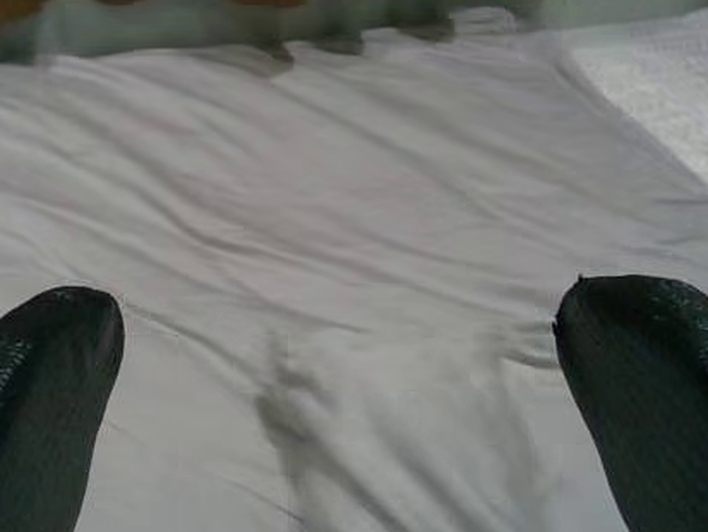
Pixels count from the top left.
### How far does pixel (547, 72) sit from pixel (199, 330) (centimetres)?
roughly 66.6 cm

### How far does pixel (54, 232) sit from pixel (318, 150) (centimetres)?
roughly 31.0 cm

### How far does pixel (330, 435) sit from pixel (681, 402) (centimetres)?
roughly 33.9 cm

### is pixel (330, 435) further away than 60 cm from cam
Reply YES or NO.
NO

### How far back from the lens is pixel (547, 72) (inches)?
roughly 38.5 in

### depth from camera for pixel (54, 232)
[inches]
roughly 25.1 in

